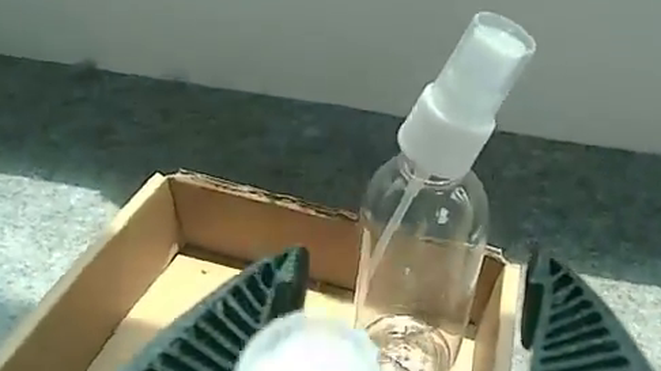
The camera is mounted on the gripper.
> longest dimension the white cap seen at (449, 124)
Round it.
Judging from the image, the white cap seen at (449, 124) is about 5cm long.
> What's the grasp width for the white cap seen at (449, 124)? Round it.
The real width of the white cap seen at (449, 124) is roughly 2cm.
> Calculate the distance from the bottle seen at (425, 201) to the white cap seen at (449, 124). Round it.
The bottle seen at (425, 201) and the white cap seen at (449, 124) sit about 3cm from each other.
